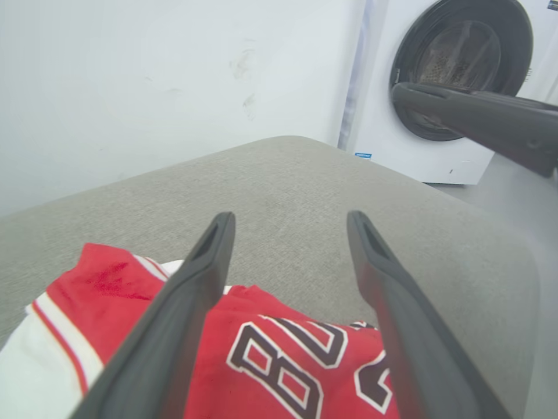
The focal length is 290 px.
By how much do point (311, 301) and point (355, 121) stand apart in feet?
3.279

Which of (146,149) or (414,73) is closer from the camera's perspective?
(146,149)

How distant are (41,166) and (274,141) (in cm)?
41.0

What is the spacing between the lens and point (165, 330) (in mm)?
67

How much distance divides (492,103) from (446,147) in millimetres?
1318

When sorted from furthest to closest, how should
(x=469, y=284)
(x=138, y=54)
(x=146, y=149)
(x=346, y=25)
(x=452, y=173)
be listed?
1. (x=452, y=173)
2. (x=346, y=25)
3. (x=146, y=149)
4. (x=138, y=54)
5. (x=469, y=284)

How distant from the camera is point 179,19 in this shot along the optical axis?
55.2cm

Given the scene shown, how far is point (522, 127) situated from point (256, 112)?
74.3cm

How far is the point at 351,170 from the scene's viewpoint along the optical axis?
49.1cm

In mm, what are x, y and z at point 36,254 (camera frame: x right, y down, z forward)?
(-227, 42, 277)

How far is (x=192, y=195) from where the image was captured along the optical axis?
14.85 inches

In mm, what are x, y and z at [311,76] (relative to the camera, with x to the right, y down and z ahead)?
(105, -431, 902)

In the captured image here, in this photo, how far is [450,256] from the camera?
32.3 centimetres

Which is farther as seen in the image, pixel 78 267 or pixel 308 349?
pixel 78 267

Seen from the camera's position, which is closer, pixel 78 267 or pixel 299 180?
pixel 78 267

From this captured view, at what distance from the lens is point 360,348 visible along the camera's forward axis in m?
0.168

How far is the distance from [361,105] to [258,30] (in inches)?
20.65

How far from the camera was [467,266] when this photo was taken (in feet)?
1.024

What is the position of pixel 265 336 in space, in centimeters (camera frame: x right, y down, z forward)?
(-0.8, 7.7, 17.6)

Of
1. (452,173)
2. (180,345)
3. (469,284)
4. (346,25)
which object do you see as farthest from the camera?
(452,173)

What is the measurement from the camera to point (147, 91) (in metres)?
0.570

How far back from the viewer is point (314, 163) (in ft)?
1.628

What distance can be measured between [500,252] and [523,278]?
1.62 inches
